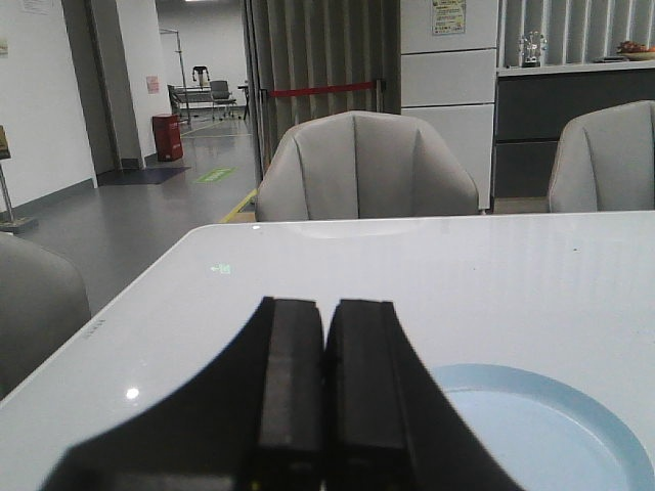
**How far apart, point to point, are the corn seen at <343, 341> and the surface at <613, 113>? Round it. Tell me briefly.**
This photo doesn't show any corn.

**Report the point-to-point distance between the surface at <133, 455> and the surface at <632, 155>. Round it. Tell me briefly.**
About 117 centimetres apart.

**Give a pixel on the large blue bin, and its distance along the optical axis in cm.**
I don't see any large blue bin in this image.

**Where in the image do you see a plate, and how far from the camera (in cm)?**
<541, 431>, 38 centimetres

